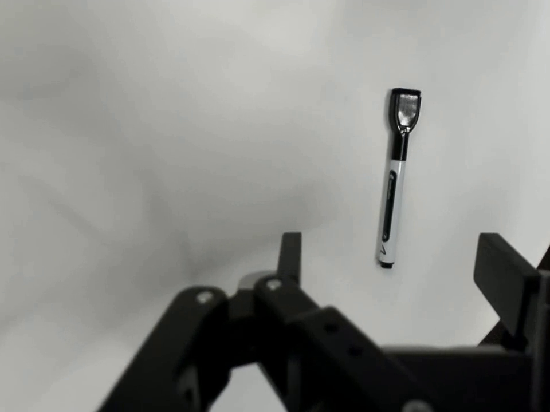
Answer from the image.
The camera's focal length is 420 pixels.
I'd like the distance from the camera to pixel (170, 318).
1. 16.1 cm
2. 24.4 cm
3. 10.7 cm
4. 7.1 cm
3
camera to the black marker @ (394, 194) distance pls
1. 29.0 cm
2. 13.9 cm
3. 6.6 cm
1
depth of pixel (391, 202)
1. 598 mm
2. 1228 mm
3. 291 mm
3
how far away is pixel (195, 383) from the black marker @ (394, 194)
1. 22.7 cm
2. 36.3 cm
1
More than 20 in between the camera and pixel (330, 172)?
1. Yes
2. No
2
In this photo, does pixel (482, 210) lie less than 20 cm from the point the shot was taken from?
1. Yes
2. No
2
